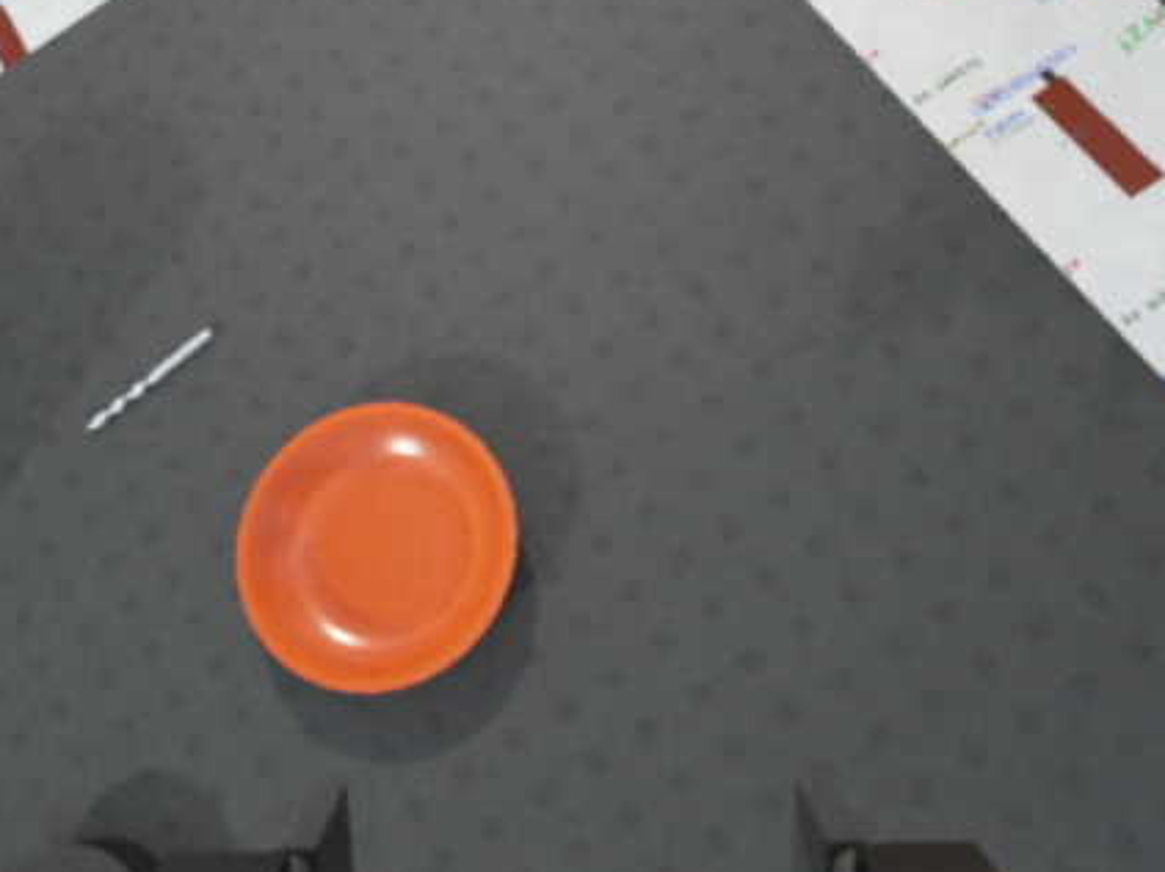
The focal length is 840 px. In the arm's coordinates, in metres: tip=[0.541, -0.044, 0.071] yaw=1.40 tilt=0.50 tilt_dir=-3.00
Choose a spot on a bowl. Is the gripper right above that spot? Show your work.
Bowl: at (376, 547)
Spot straight below the gripper: (626, 786)
Offset right in the picture ~ -0.073 m
Offset up in the picture ~ 0.069 m
Picture right, in the arm's axes = (cos(yaw), sin(yaw)) = (cos(1.40), sin(1.40)) = (0.170, 0.985)
Picture up, in the arm's axes = (-sin(yaw), cos(yaw)) = (-0.985, 0.170)
Move = offset right * picture right + offset up * picture up = -0.073 * (0.170, 0.985) + 0.069 * (-0.985, 0.170) = (-0.080, -0.060) m
Target = tip + move = (0.541, -0.044) + (-0.080, -0.060) = (0.461, -0.104) m
Distance to move = sqrt((-0.080)**2 + (-0.060)**2) = 0.100 m
Lined up (within 0.02 m)? 0.100 >= 0.02, so no
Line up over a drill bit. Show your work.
Drill bit: at (155, 376)
Spot straight below the gripper: (626, 786)
Offset right in the picture ~ -0.152 m
Offset up in the picture ~ 0.131 m
Picture right, in the arm's axes = (cos(yaw), sin(yaw)) = (cos(1.40), sin(1.40)) = (0.170, 0.985)
Picture up, in the arm's axes = (-sin(yaw), cos(yaw)) = (-0.985, 0.170)
Move = offset right * picture right + offset up * picture up = -0.152 * (0.170, 0.985) + 0.131 * (-0.985, 0.170) = (-0.155, -0.127) m
Target = tip + move = (0.541, -0.044) + (-0.155, -0.127) = (0.386, -0.171) m
Distance to move = sqrt((-0.155)**2 + (-0.127)**2) = 0.200 m
Already lined up (within 0.02 m)? 0.200 >= 0.02, so no
